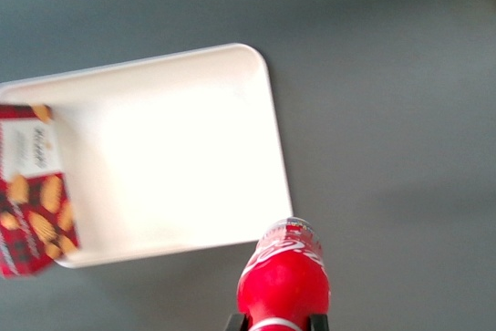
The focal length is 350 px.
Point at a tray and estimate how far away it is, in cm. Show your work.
Location: (169, 139)
Edges: (65, 173), (278, 135)
Size in pixels = sqrt((278 - 65)**2 + (173 - 135)**2) = 216 px
Real size ~ 30.8 cm
Depth = focal length * real size / size in pixels = 350 * 30.8 / 216 = 49.9 cm
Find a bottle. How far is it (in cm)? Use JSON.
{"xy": [283, 289], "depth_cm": 15.4}
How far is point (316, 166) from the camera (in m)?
0.492
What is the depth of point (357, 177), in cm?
49.6
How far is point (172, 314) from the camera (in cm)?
55.3
